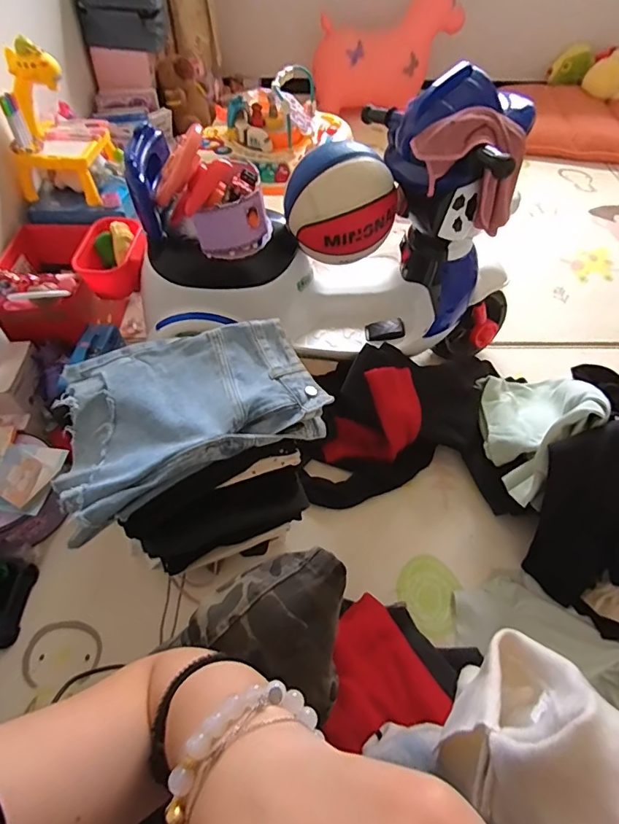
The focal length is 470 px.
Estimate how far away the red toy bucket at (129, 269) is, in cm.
96.5
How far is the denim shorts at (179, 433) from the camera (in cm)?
64.5
